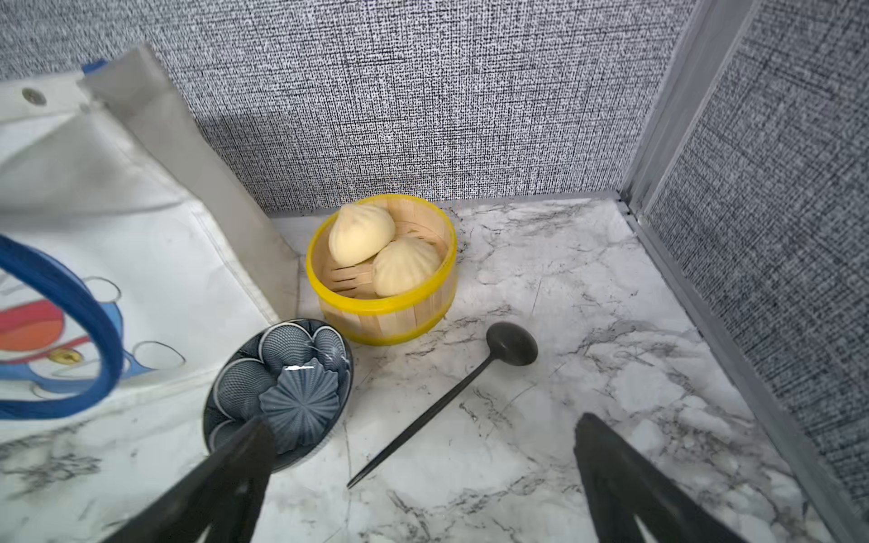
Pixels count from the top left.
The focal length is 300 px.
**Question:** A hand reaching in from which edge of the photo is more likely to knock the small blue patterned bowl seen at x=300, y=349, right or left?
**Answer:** Left.

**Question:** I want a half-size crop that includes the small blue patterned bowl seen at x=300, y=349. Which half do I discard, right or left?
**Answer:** Right.

